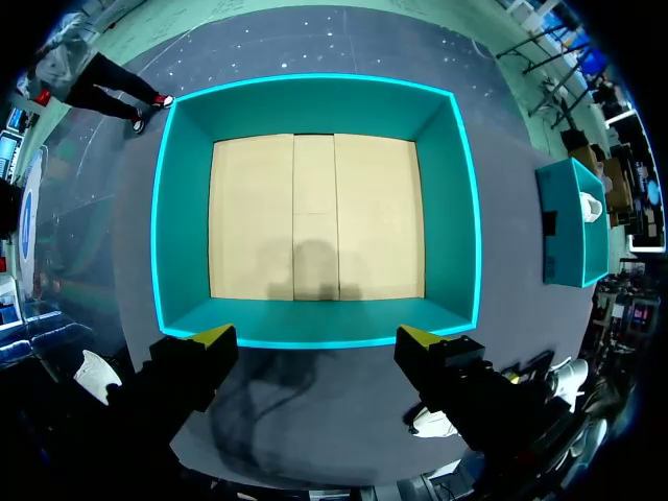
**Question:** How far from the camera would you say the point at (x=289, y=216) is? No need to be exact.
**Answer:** about 33 centimeters

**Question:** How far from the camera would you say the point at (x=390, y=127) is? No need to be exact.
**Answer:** about 30 centimeters

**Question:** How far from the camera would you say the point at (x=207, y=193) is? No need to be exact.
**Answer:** about 32 centimeters

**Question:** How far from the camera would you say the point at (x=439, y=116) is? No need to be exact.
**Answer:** about 24 centimeters

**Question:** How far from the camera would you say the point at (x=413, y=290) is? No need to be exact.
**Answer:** about 34 centimeters

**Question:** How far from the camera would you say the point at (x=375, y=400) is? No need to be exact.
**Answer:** about 35 centimeters

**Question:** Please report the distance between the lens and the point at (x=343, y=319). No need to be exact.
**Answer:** about 25 centimeters

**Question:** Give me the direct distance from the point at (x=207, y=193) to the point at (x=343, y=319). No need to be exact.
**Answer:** about 29 centimeters

